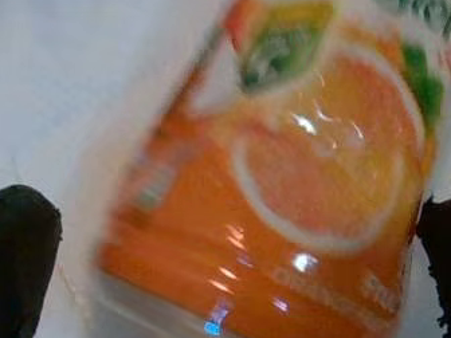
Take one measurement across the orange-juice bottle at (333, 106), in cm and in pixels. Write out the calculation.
Physical size: about 4.9 cm
Edges: (197, 61), (438, 141)
Size in the image = sqrt((438 - 197)^2 + (141 - 61)^2) = 254 px
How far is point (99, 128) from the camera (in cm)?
15.0
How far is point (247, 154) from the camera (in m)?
0.092
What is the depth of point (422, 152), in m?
0.097
